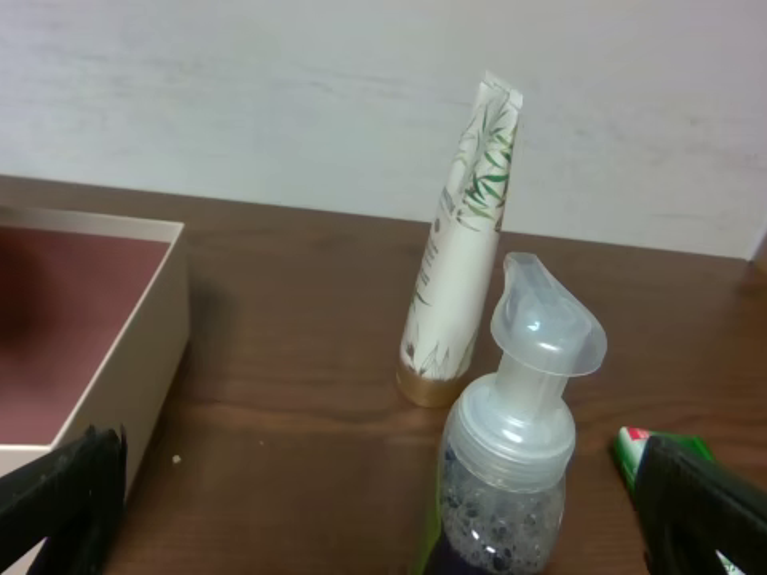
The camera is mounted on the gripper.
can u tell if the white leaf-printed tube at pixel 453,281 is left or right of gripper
right

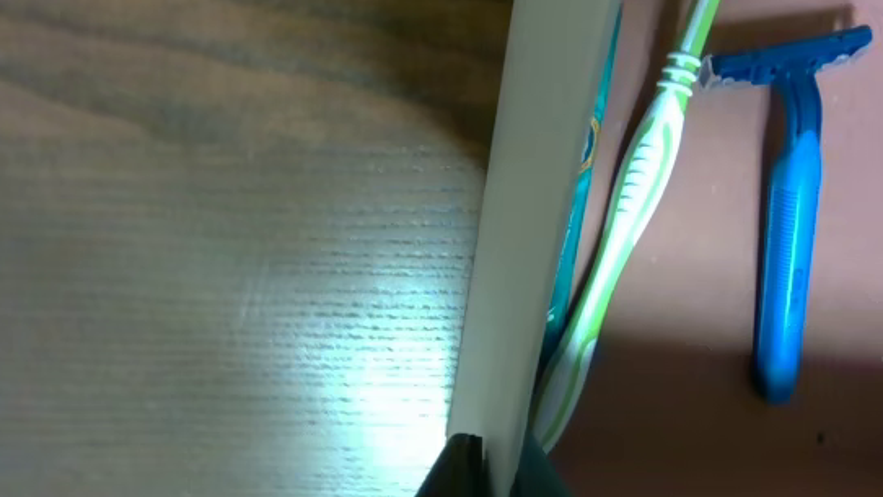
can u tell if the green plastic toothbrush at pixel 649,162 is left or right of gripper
right

